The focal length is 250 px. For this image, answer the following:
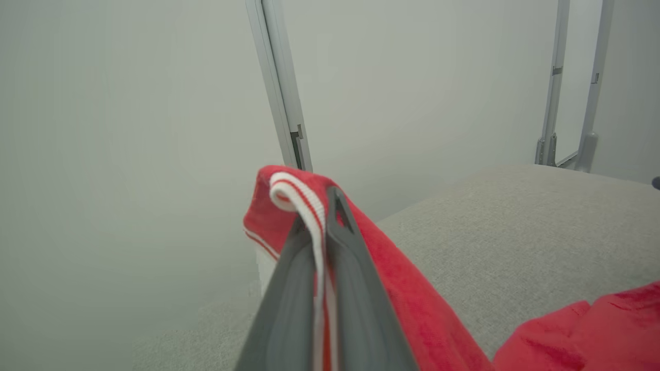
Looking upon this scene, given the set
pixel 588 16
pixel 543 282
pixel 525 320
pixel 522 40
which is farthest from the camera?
pixel 588 16

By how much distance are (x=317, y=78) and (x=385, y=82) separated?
19.0cm

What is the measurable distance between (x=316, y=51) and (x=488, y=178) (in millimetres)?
445

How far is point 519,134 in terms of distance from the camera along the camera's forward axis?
97.3 centimetres

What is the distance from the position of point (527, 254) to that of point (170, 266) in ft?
2.06

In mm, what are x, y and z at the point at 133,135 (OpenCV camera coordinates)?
(-348, -81, 440)

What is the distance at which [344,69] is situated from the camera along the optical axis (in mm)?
584

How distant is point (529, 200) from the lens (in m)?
0.39

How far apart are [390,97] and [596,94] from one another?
112.3cm

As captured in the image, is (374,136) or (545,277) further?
(374,136)

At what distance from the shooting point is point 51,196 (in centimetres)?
40.9

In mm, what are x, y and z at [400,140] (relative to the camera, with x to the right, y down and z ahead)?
(204, -112, 717)

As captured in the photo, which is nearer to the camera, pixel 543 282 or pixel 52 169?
pixel 543 282

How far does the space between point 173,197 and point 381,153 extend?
20.17 inches

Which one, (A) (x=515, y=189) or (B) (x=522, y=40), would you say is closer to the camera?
(A) (x=515, y=189)

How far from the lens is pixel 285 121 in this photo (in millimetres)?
564

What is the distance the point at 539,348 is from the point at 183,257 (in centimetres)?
59.5

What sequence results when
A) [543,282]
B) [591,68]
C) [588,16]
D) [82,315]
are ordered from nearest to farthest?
[543,282]
[82,315]
[588,16]
[591,68]

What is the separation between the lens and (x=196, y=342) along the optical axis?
0.875 feet

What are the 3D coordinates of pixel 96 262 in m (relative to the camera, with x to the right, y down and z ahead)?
(-0.448, 0.158, 0.467)

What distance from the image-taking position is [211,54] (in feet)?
1.51

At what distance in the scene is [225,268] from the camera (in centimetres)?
58.9

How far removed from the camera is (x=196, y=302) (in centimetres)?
57.7
